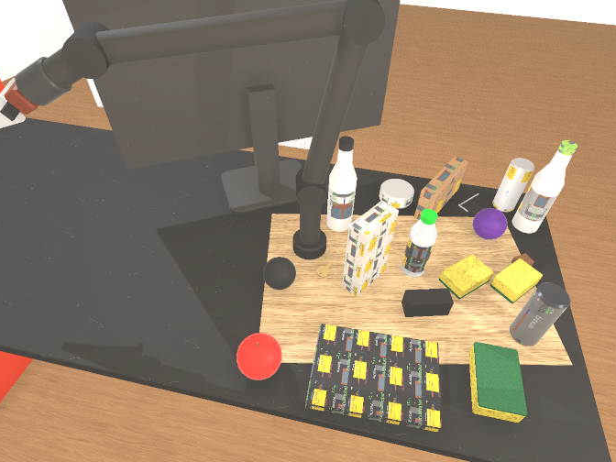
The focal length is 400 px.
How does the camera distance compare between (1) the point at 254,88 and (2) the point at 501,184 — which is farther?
(2) the point at 501,184

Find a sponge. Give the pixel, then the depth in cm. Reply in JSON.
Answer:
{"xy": [496, 382], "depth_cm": 65.7}

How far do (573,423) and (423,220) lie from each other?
1.360 ft

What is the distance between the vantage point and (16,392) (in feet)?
4.711

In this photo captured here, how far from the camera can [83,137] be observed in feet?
3.973

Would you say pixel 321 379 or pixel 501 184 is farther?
pixel 501 184

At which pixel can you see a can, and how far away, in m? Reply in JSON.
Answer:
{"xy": [513, 184], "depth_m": 0.939}

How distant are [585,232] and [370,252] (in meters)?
1.813

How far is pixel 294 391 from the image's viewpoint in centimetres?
68.5

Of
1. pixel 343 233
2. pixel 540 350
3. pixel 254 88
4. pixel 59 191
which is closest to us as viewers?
pixel 540 350

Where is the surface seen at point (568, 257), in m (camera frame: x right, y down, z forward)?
(1.251, 0.125, 1.895)

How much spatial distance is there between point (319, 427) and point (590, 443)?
0.897 metres

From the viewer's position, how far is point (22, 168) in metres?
1.103

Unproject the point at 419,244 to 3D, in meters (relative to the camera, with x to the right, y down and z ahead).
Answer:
(0.219, 0.026, 0.783)

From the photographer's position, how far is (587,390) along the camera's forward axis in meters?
0.688

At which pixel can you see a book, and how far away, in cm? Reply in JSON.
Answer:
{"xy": [376, 378], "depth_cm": 67.8}

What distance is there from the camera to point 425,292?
0.774 m

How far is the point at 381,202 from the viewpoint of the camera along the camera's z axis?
0.750 m

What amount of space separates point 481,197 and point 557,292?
0.424m

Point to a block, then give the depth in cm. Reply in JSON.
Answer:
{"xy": [426, 302], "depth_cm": 75.7}

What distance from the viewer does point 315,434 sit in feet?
4.398
